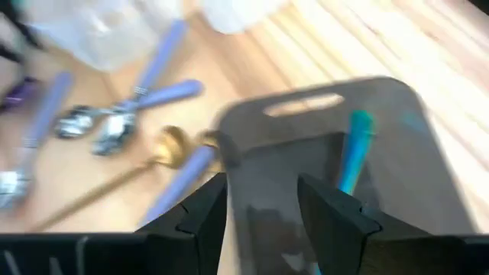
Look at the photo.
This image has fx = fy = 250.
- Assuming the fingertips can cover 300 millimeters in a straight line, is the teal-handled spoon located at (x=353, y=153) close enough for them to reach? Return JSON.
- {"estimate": true}
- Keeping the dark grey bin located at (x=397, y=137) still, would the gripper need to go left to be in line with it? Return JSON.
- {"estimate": false}
